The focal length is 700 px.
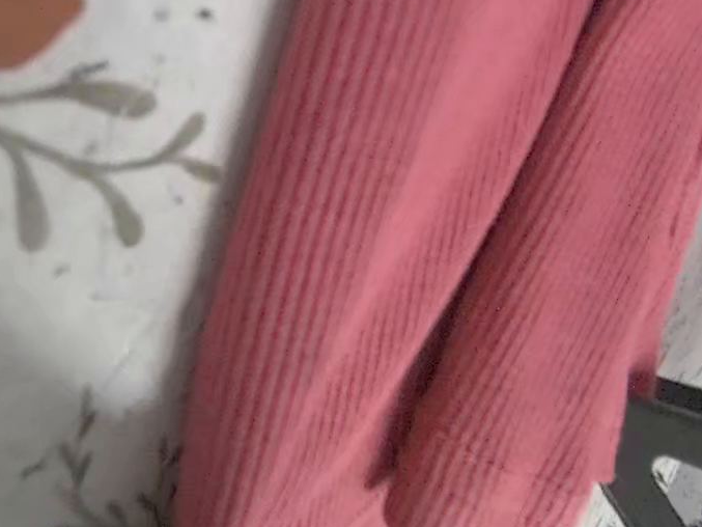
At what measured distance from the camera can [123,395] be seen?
7.5 centimetres

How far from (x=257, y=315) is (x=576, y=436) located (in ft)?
0.278

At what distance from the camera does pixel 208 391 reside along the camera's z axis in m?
0.080

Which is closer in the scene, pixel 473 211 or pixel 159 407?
pixel 159 407

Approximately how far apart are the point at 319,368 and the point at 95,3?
4.6cm

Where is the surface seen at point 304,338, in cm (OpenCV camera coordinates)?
(-0.6, 0.8, 8.0)

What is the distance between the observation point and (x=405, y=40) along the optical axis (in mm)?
73

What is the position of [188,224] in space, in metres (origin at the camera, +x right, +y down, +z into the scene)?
(-0.018, -0.004, 0.072)

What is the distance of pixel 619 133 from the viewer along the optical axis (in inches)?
4.61

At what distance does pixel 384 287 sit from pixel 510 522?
63 millimetres

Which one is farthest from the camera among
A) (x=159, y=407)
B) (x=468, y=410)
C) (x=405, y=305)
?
(x=468, y=410)

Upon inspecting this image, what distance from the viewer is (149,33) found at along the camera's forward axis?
0.190ft

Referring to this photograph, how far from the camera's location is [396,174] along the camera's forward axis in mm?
79

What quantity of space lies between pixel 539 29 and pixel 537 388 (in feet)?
0.192

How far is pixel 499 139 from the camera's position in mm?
101

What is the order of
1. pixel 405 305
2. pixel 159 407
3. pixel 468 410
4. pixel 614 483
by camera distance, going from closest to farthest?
pixel 159 407 < pixel 405 305 < pixel 468 410 < pixel 614 483

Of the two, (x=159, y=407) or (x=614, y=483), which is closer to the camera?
(x=159, y=407)

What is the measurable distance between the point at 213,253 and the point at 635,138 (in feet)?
0.251

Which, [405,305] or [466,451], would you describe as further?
[466,451]

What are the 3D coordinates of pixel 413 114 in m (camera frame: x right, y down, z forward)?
(0.006, -0.015, 0.077)

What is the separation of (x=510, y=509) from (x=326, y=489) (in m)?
0.041

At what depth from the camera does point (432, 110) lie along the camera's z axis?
79mm

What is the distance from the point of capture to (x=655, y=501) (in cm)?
18.7
